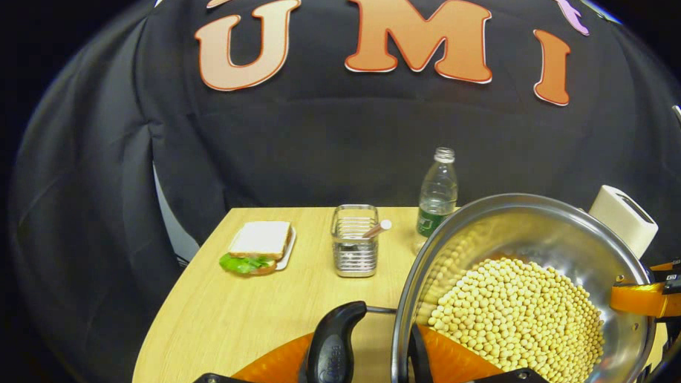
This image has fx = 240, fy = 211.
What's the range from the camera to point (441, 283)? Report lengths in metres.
0.169 m or so.
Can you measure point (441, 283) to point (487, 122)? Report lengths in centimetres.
Around 47.2 cm, point to point.
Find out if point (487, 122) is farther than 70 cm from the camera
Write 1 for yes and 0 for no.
0
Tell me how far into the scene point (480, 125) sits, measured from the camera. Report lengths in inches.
Depth: 18.3 in.
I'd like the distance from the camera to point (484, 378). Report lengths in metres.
It's 0.048 m away.
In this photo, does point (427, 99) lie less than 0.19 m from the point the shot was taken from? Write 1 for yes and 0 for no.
0
